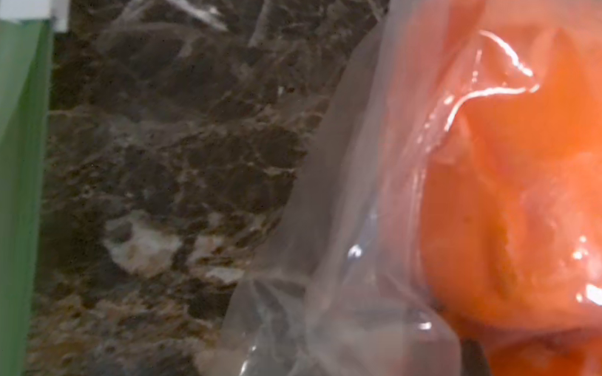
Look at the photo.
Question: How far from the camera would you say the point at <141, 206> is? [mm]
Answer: 143 mm.

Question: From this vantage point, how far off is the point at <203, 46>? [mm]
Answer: 140 mm.

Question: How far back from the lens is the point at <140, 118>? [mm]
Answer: 141 mm.

